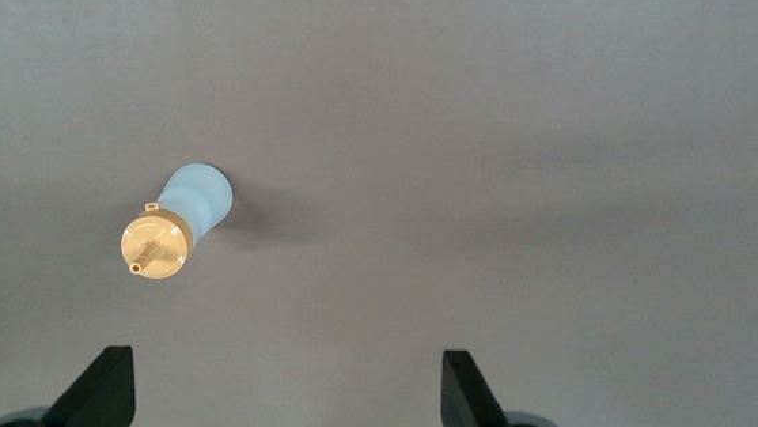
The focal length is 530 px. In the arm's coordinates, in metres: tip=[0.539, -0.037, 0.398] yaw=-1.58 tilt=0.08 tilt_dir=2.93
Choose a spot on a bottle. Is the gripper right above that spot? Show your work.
Bottle: pixel (158, 241)
Spot straight below the gripper: (318, 152)
Offset right in the image ≈ -0.122 m
Offset up in the image ≈ -0.043 m
Image right, in the arm's axes = (cos(yaw), sin(yaw)) = (cos(-1.58), sin(-1.58)) = (-0.009, -1.000)
Image up, in the arm's axes = (-sin(yaw), cos(yaw)) = (1.000, -0.009)
Move = offset right × image right + offset up × image up = -0.122 × (-0.009, -1.000) + (-0.043) × (1.000, -0.009) = (-0.042, 0.122) m
New position = tip + move = (0.539, -0.037) + (-0.042, 0.122) = (0.497, 0.085) m
Distance to move = √((-0.042)² + 0.122²) = 0.129 m
Lined up (within 0.02 m)? 0.129 ≥ 0.02, so no
